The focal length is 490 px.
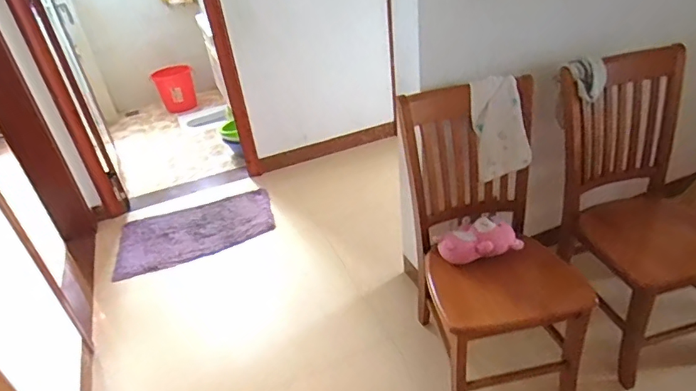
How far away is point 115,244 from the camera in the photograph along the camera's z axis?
2.408 metres

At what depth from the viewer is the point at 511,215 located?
156.8cm

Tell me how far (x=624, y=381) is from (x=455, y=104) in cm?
100.9

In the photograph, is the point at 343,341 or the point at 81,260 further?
the point at 81,260

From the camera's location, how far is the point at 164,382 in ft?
7.112

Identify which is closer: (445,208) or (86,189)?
(445,208)

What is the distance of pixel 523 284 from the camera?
132.2 centimetres

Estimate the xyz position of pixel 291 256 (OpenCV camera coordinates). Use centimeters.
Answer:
(-27.0, 29.5, 232.5)

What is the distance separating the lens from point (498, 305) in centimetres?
129.4

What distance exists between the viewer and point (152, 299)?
7.248 feet

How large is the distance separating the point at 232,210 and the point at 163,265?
477 millimetres

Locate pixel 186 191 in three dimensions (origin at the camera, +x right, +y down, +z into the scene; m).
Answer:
(-0.934, -0.023, 2.801)

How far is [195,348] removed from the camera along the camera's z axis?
2221mm

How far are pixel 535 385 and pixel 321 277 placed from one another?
1086 millimetres

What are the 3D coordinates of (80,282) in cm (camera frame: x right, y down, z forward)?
(-137.4, 45.0, 247.5)

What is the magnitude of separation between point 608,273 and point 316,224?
132.1 cm

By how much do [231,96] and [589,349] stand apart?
2.046 meters

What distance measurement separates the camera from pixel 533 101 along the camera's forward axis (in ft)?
4.972

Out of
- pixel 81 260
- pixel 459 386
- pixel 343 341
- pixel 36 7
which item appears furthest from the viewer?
pixel 81 260

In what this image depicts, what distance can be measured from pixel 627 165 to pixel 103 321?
86.72 inches

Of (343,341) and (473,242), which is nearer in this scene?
(473,242)

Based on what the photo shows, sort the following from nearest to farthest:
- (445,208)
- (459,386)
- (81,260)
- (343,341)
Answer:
(459,386), (445,208), (343,341), (81,260)

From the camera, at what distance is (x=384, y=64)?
2.551m
